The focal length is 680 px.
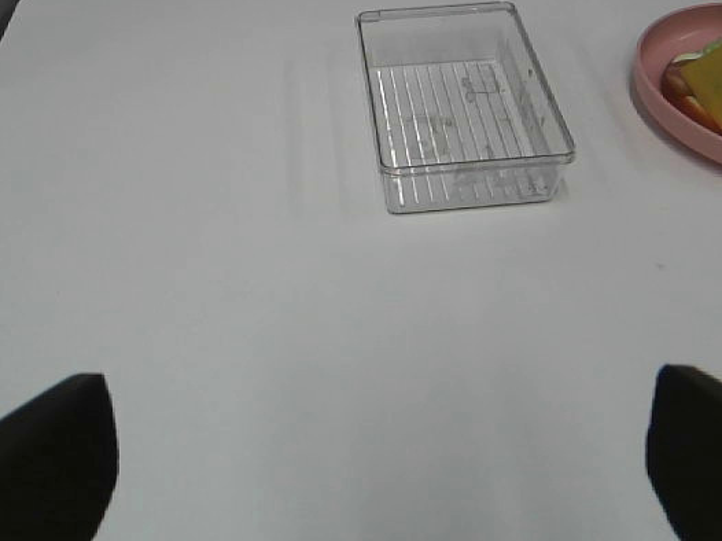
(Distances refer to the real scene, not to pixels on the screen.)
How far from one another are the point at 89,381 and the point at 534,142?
1.488ft

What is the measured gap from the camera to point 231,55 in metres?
0.60

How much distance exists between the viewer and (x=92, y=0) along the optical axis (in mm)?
658

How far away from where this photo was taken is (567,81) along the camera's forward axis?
1.861 feet

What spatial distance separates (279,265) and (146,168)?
143 mm

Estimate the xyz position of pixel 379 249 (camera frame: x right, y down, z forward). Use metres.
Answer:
(0.013, -0.015, 0.459)

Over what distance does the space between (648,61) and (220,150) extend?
14.22 inches

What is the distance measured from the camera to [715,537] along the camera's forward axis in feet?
0.34

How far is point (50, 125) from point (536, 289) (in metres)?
0.40

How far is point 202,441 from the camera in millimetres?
379

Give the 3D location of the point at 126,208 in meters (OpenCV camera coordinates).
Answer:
(-0.166, -0.045, 0.488)

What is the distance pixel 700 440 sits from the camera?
0.10 m

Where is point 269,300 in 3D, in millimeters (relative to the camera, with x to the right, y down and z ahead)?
(-58, 19, 435)

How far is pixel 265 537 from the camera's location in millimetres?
346

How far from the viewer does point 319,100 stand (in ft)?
1.83

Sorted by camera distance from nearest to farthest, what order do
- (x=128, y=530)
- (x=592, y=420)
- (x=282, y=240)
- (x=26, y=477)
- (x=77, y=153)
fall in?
(x=26, y=477), (x=128, y=530), (x=592, y=420), (x=282, y=240), (x=77, y=153)

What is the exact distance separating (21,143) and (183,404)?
0.28 m

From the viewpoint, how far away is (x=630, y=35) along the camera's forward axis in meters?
0.61

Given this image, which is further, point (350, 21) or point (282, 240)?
point (350, 21)

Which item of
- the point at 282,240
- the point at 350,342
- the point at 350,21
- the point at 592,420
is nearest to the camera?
the point at 592,420

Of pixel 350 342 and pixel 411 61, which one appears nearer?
pixel 350 342

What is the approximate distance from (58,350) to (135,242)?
0.09 metres
